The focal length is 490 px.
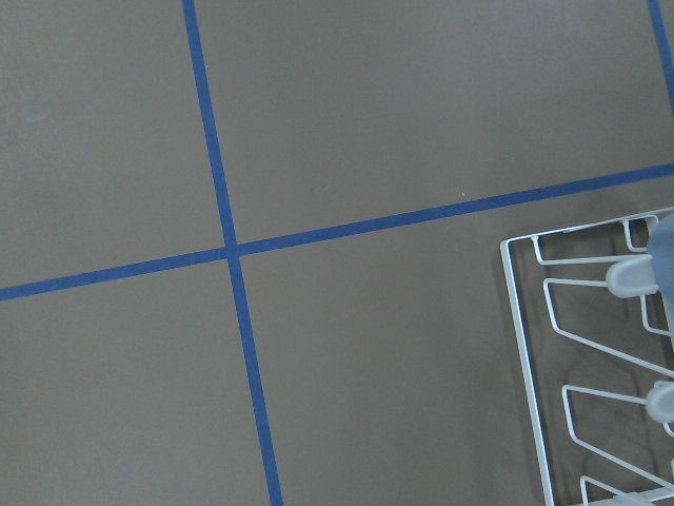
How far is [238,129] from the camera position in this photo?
1.385 feet

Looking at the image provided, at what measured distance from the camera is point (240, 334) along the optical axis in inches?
16.24

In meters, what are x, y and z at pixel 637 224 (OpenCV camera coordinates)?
(0.257, -0.027, 0.417)

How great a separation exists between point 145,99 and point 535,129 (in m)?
0.34

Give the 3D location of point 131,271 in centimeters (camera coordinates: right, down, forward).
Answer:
(-17.5, 1.4, 41.5)

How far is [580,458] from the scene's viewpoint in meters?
0.41

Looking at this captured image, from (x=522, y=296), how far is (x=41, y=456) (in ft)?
1.40

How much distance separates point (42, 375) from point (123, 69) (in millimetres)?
271

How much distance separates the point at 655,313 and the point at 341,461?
29.3 cm

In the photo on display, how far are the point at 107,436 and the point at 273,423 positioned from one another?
13.8 centimetres

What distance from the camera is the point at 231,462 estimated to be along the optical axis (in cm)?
40.6

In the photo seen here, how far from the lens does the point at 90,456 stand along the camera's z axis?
1.330 ft

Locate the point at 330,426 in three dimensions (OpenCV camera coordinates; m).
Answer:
(-0.006, 0.143, 0.408)

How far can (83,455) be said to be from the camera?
40.5cm

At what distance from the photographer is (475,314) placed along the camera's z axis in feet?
1.36

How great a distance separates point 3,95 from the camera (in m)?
0.42

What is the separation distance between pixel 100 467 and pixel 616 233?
1.566 feet

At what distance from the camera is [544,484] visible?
0.41m
